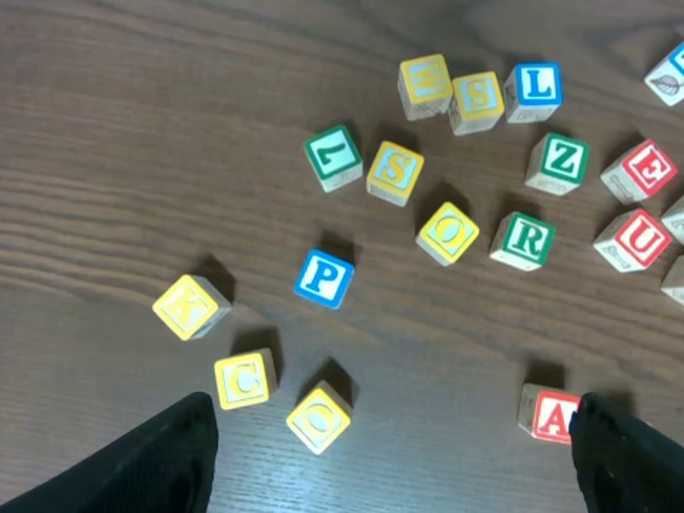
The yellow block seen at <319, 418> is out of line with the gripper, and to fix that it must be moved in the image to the right.
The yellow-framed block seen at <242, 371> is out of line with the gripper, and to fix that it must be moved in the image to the right.
